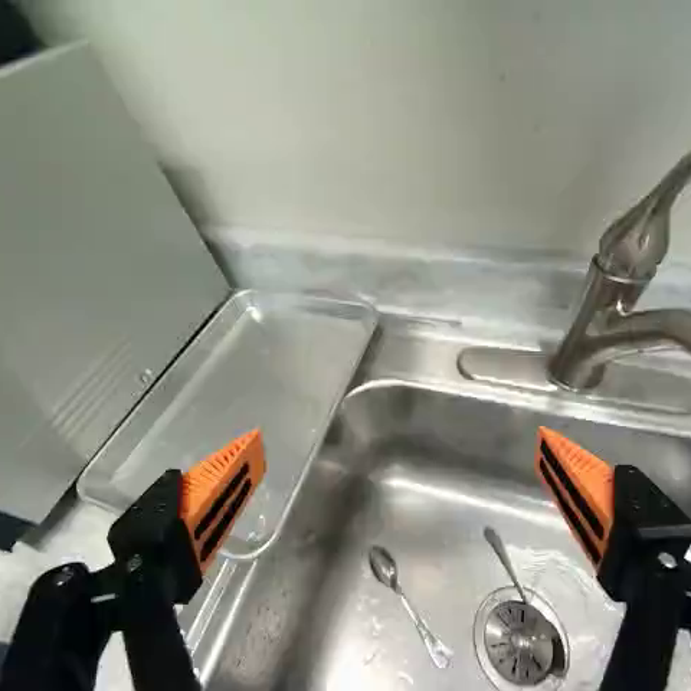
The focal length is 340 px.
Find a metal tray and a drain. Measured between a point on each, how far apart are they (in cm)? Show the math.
Metal tray: pixel (271, 366), depth ≈ 44.9 cm
Drain: pixel (520, 641), depth ≈ 42.1 cm
Offset in the image plane ≈ 46.6 cm
Depth offset = 44.9 - 42.1 = 2.8 cm
Straight-line distance = √(offset in the image plane² + depth offset²) = √(46.6² + 2.8²) = 46.7 cm
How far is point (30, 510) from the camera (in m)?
0.307
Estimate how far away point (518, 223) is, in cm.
38.8
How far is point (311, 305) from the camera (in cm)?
49.9
